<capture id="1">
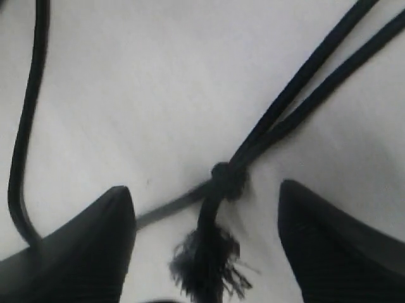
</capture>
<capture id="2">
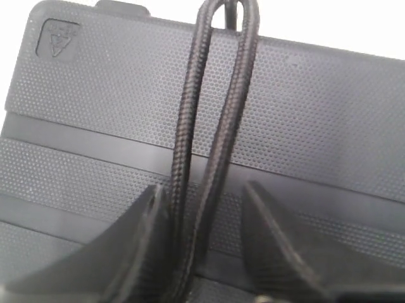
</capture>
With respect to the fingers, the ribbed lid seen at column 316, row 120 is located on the right.
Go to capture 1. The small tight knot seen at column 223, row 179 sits 44 mm from the gripper's fingertips.
